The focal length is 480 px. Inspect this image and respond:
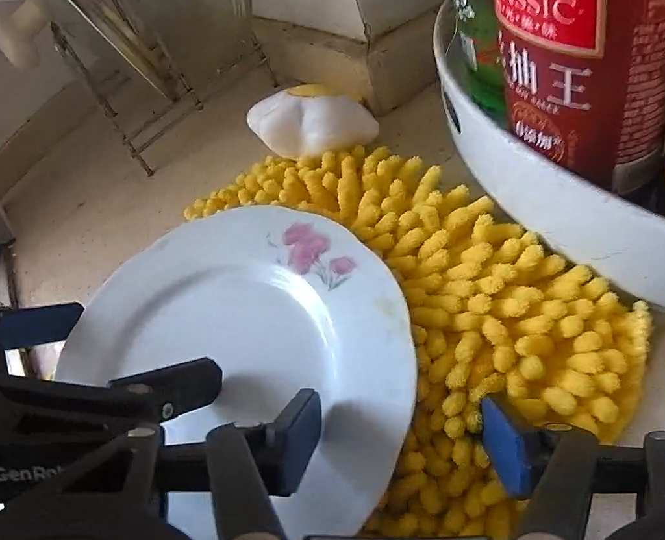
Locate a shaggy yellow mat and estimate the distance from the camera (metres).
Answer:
(498,307), 0.174 metres

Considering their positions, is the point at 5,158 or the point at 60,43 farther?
the point at 5,158

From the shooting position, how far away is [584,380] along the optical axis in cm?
14.2

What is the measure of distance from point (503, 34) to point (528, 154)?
4.4 centimetres

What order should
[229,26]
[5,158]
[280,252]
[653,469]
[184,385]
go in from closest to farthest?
[653,469] → [184,385] → [280,252] → [229,26] → [5,158]

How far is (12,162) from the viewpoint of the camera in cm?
44.2

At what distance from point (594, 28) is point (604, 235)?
0.074 metres

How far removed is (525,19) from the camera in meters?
0.118

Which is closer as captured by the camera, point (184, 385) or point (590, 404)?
point (590, 404)

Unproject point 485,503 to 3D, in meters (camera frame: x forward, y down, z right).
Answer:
(0.133, 0.073, 0.046)

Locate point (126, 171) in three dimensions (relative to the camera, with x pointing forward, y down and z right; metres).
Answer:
(0.363, -0.079, -0.168)

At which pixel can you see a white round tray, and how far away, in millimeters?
[621,242], 143 millimeters

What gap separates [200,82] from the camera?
1.111ft

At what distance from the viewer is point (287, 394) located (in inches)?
7.12

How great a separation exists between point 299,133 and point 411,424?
0.155 meters

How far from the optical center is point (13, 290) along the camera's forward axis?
1.086 ft

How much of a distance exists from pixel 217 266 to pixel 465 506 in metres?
0.152

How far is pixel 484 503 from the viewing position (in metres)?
0.133

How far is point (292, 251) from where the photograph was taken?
0.214 m
